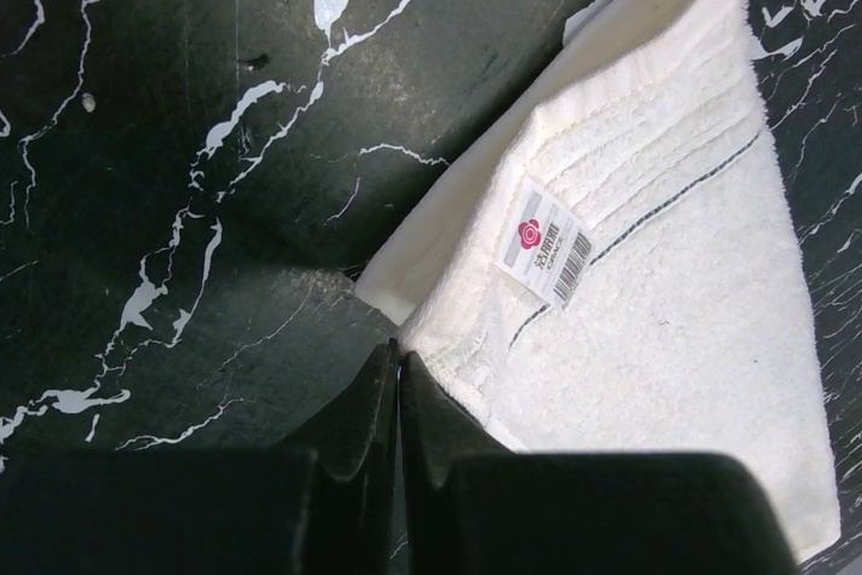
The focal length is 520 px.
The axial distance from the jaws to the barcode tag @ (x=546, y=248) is 0.04 m.
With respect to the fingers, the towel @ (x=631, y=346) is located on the right.
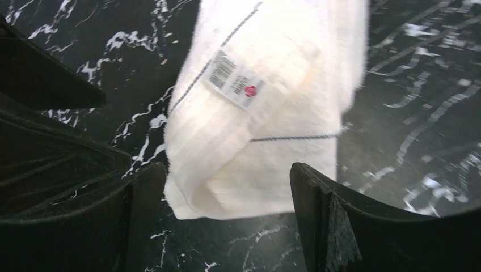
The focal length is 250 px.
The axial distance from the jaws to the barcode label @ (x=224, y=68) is 0.08 m.
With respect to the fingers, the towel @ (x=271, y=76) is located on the right.
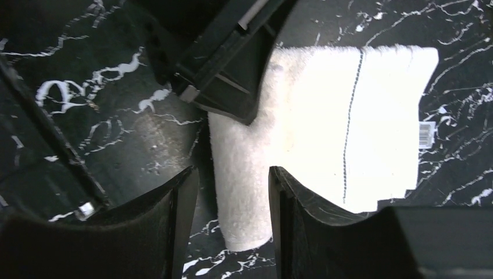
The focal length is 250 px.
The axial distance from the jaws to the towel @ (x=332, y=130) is 0.07 m.
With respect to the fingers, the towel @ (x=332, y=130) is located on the right.
